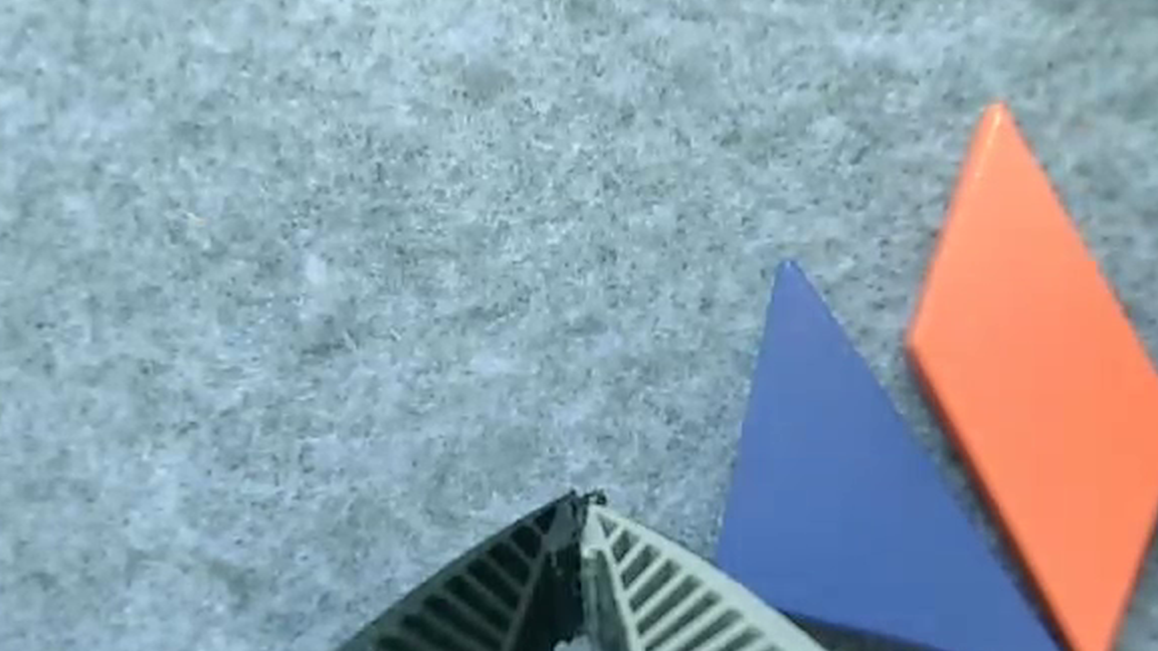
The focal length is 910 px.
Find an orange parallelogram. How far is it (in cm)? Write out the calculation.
Position in the image: (1044, 384)
Endpoints: (956, 439), (1138, 339)
Size in the image = sqrt((1138 - 956)^2 + (439 - 339)^2) = 208 px
Physical size: about 2.5 cm
Distance = focal length * physical size / size in the image = 910 * 2.5 / 208 = 10.9 cm
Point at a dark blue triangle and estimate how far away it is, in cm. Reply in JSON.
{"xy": [847, 531], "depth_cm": 11.7}
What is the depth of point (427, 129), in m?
0.138
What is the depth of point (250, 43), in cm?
14.3
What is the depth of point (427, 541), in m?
0.135
